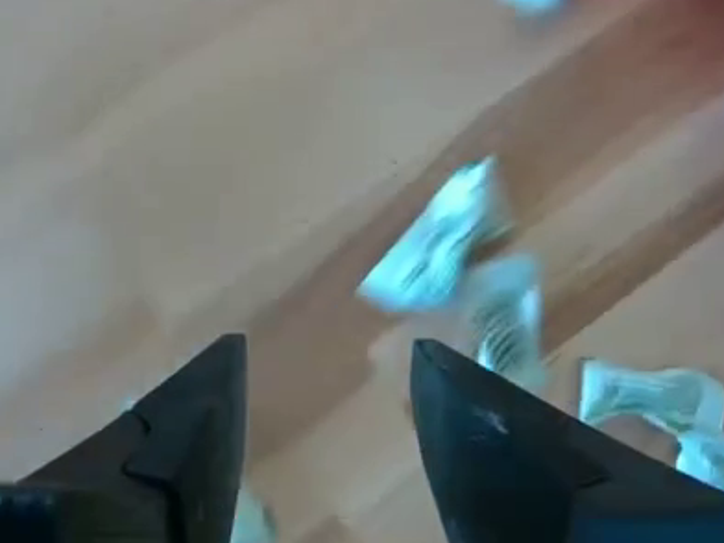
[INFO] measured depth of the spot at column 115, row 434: 6.7 centimeters
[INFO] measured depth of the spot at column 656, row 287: 23.6 centimeters
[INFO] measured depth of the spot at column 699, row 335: 24.6 centimeters
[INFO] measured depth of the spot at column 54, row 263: 16.4 centimeters
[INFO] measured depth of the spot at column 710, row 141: 23.4 centimeters
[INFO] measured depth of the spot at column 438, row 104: 19.6 centimeters
